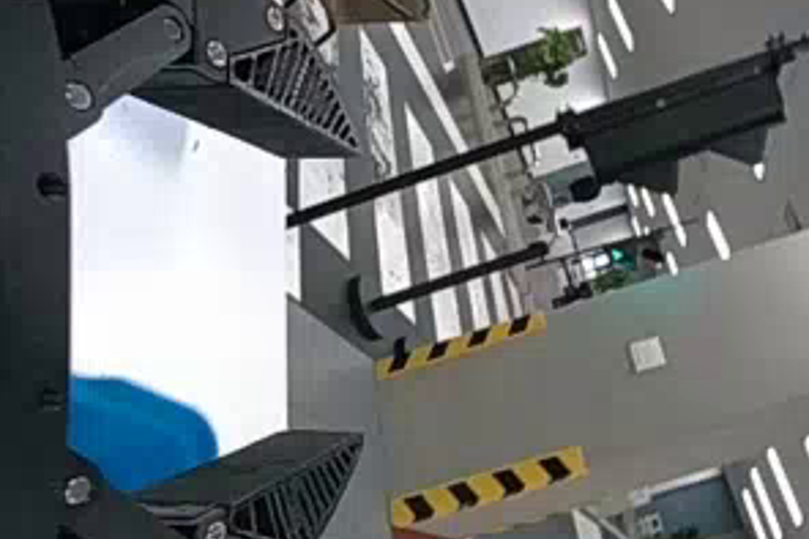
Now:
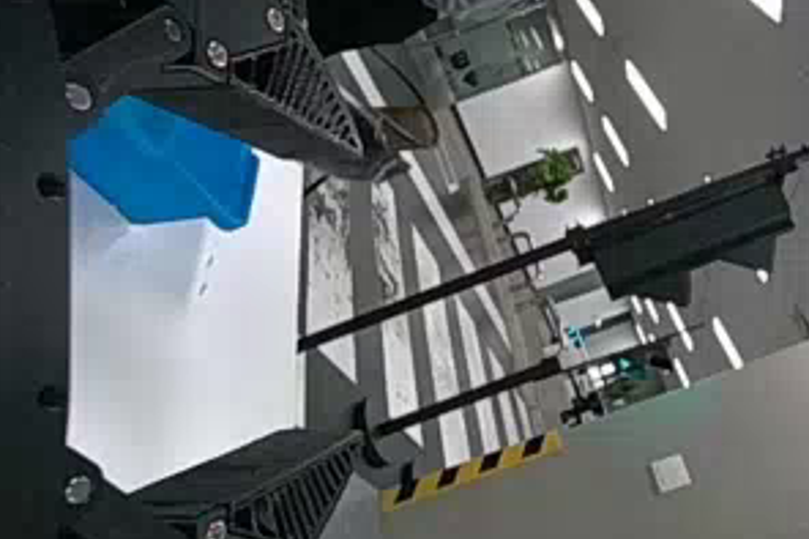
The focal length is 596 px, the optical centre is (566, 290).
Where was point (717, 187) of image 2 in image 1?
[712, 75]
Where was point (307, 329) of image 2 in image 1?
[299, 204]
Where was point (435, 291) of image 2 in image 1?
[428, 169]
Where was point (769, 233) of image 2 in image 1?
[759, 126]
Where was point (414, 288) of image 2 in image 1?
[407, 168]
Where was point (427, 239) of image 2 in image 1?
[420, 119]
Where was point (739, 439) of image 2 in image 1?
[714, 325]
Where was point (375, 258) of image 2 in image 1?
[367, 137]
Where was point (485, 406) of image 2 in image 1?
[476, 286]
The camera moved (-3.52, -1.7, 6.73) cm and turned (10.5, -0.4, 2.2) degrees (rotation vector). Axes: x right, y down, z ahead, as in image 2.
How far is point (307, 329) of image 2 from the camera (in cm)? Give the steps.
Match in image 1: (299, 204)
Lens distortion: small
Without the rotation = (299, 204) rotated by (-10.5, 0.4, -2.2) degrees = (305, 324)
Shift in y = 324 − 329 = -5 px, too small to triangulate
Depth by eye ≈ 250.5 cm
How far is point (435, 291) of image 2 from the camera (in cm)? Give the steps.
Match in image 1: (428, 169)
Lens distortion: small
Without the rotation = (428, 169) rotated by (-10.5, 0.4, -2.2) degrees = (433, 285)
Shift in y = 285 − 291 = -6 px, too small to triangulate
Depth by eye ≈ 207.4 cm
